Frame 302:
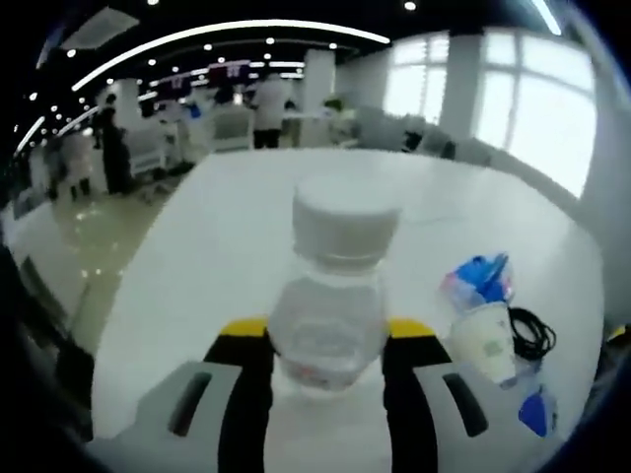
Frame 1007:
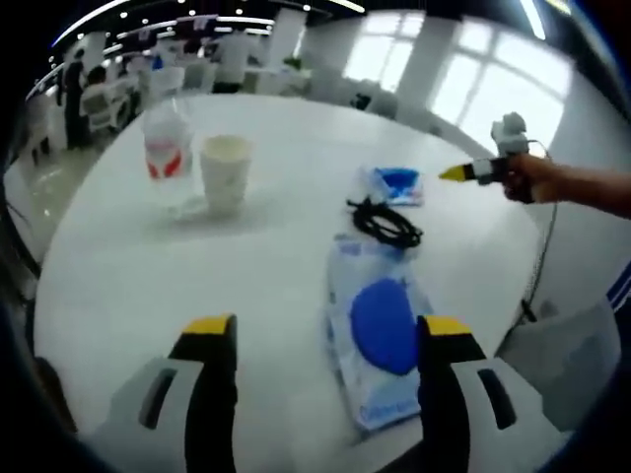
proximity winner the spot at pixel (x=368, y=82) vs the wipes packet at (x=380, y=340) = wipes packet at (x=380, y=340)
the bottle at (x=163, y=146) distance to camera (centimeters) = 14.6
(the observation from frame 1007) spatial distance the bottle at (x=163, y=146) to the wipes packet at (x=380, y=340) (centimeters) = 28.2
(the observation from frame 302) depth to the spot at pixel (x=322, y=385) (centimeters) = 8.9
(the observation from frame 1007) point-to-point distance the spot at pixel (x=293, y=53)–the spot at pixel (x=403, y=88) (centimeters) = 208.5
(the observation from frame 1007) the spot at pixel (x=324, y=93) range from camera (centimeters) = 203.5
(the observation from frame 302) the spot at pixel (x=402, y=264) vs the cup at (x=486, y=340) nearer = cup at (x=486, y=340)
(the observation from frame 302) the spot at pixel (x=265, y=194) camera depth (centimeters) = 45.8
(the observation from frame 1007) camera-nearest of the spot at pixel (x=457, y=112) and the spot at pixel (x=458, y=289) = spot at pixel (x=458, y=289)
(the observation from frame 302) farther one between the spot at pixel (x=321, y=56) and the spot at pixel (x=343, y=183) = spot at pixel (x=321, y=56)
